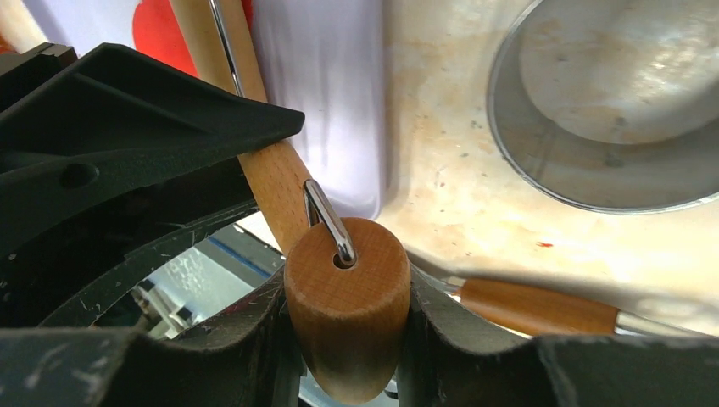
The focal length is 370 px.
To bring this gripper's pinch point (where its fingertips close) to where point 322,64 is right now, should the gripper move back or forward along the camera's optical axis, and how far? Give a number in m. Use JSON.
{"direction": "forward", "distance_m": 0.031}

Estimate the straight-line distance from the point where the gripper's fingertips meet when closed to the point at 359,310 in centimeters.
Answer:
7.3

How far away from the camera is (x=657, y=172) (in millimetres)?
120

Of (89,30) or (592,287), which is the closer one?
(592,287)

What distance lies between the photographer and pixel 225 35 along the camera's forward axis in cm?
15.1

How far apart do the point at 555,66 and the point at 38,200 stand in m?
0.165

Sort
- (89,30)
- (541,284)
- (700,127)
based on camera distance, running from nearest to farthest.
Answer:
(700,127) < (541,284) < (89,30)

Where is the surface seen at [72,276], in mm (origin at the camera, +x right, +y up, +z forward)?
(-100, -25, 126)

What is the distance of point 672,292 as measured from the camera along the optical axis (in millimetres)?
160

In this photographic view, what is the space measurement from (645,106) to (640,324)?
0.339 ft

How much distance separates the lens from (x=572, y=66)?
0.124 metres

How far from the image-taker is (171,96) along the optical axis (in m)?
0.143

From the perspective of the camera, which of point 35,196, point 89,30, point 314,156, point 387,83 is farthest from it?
point 89,30

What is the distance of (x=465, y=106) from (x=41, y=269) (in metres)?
0.170

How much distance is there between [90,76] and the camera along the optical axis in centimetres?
12.9

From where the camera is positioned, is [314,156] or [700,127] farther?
[314,156]

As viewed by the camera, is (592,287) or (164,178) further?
(592,287)

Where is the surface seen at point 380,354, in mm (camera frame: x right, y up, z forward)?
(5, -37, 92)

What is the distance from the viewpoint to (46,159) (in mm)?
103

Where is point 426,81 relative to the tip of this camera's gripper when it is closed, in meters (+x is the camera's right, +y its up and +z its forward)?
(0.033, 0.074, 0.009)

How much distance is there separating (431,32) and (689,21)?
78mm

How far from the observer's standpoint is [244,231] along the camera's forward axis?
37.3 centimetres

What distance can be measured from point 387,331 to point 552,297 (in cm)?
14.0

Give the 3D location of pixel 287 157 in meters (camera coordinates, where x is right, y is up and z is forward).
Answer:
(-0.028, 0.019, 0.142)

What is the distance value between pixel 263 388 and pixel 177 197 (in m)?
0.108

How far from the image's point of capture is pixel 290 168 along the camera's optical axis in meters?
0.138

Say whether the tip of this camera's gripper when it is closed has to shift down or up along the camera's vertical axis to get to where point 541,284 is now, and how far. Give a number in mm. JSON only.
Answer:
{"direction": "down", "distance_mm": 23}
